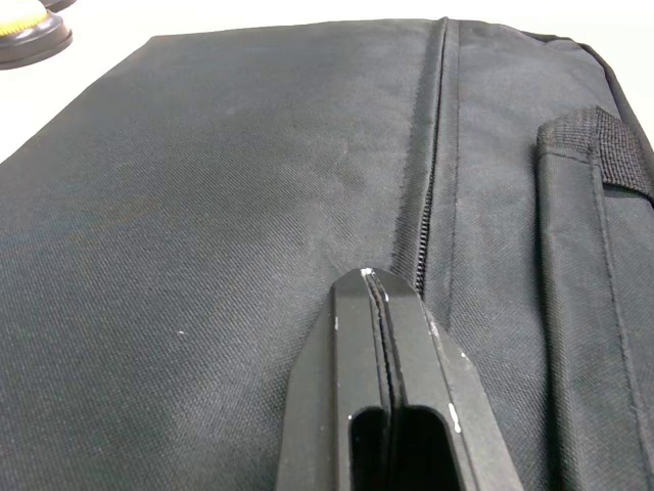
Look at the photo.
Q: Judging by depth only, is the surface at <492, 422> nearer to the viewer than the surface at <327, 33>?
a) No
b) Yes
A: b
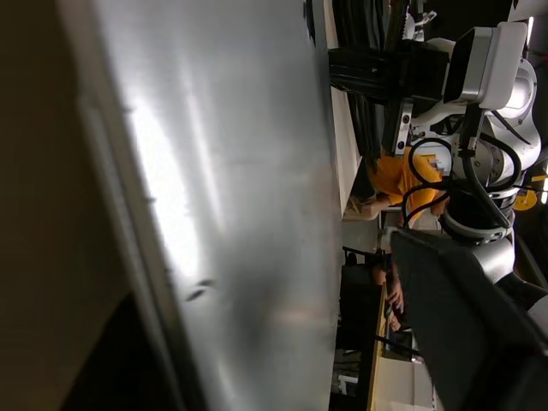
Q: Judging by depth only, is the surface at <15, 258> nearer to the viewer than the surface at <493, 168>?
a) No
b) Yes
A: b
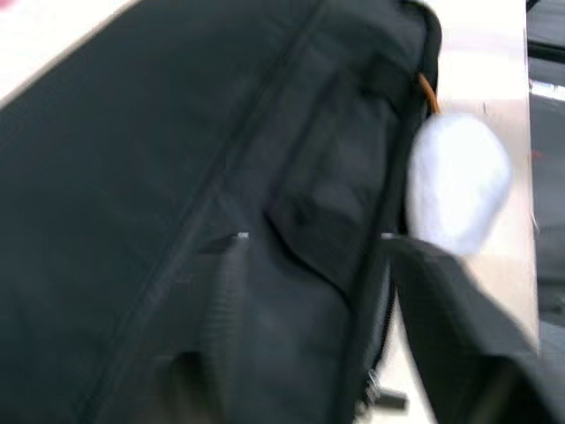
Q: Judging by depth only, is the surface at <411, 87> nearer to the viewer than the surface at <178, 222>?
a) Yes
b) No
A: b
